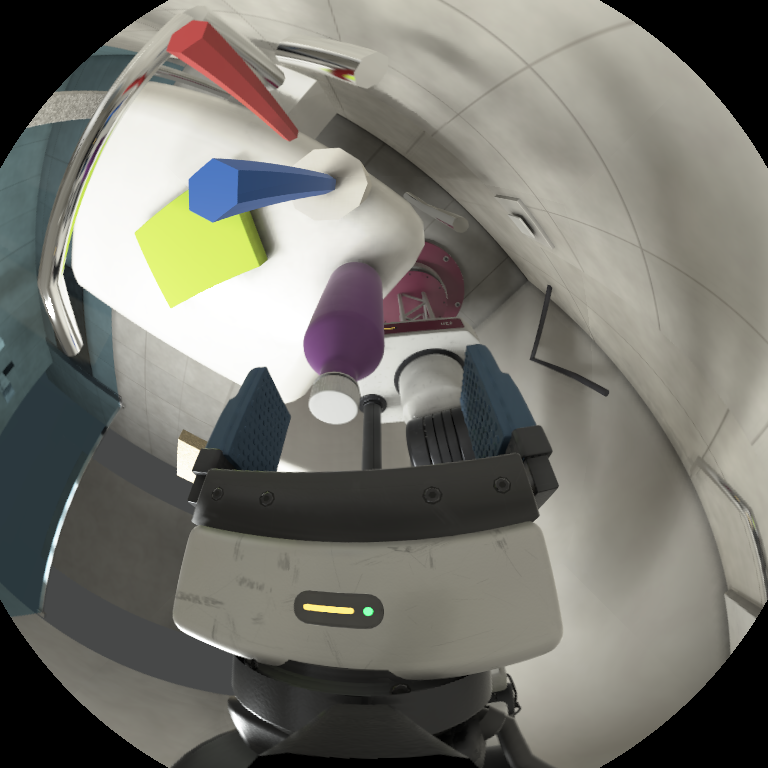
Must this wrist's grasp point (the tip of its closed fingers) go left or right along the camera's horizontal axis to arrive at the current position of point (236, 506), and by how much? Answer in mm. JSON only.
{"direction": "left", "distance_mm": 33}

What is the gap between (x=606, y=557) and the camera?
1.413ft

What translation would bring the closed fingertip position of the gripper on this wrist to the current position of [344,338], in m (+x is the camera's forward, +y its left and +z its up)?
(0.065, 0.022, 0.035)

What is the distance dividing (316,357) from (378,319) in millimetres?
65

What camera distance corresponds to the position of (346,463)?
0.92m

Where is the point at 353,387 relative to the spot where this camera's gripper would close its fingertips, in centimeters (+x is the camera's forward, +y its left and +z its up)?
(4.5, 1.2, -0.2)

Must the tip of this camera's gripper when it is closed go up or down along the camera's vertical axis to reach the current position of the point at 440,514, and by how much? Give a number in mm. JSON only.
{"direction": "down", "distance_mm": 30}

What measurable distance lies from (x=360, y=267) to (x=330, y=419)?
19.9cm

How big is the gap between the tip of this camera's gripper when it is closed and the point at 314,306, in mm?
266

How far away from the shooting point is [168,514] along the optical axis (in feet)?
12.09

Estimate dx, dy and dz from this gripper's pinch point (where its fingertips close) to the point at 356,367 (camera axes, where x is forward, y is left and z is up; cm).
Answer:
(6.8, 1.3, 1.3)

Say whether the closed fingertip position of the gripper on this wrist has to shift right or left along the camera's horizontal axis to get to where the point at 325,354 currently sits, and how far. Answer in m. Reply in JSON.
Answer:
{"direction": "left", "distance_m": 0.036}

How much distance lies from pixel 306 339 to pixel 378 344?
0.196ft

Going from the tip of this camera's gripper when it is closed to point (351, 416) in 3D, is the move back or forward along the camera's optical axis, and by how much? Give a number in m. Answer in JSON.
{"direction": "forward", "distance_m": 0.049}

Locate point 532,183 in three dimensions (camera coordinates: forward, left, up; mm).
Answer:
(283, -231, 311)

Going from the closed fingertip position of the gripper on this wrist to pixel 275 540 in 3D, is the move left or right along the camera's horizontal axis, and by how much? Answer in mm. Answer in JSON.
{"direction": "left", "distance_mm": 18}

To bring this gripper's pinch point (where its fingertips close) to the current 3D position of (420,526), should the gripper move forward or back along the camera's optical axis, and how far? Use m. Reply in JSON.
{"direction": "back", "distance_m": 0.077}

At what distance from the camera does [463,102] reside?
193 millimetres

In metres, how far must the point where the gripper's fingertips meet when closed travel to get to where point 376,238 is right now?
0.24

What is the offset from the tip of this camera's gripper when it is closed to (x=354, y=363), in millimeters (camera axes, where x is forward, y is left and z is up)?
(66, 14, 16)
